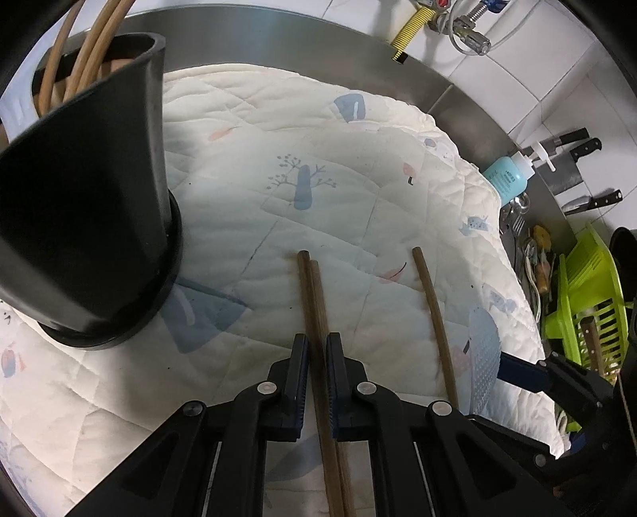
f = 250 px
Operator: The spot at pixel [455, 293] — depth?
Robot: 0.193 m
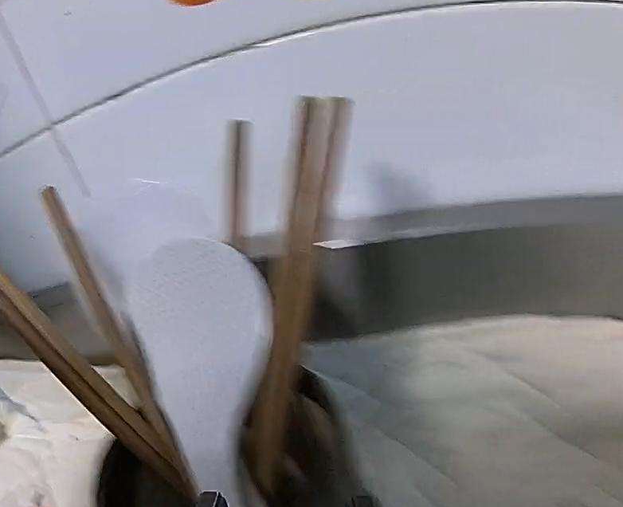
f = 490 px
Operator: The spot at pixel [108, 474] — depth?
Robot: 0.171 m
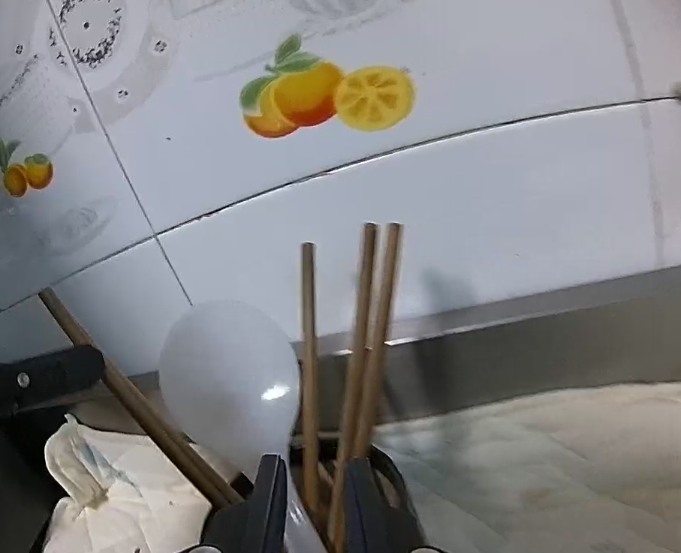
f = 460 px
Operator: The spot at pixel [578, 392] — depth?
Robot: 0.266 m
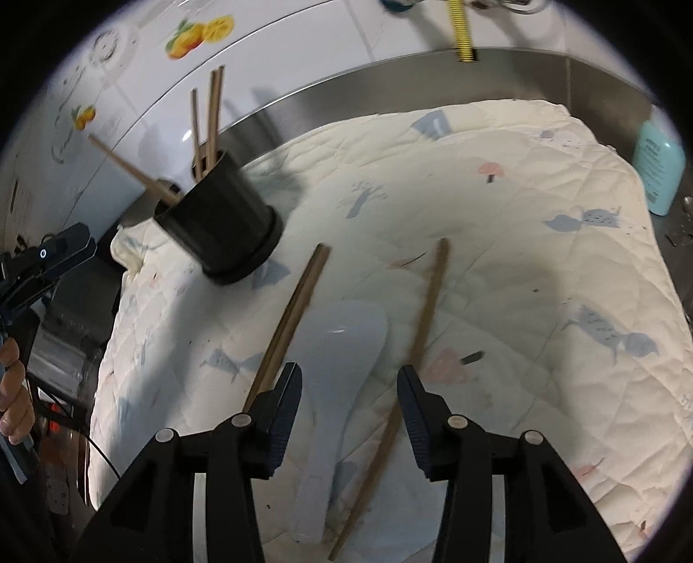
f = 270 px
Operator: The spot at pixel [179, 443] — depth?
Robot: 0.061 m
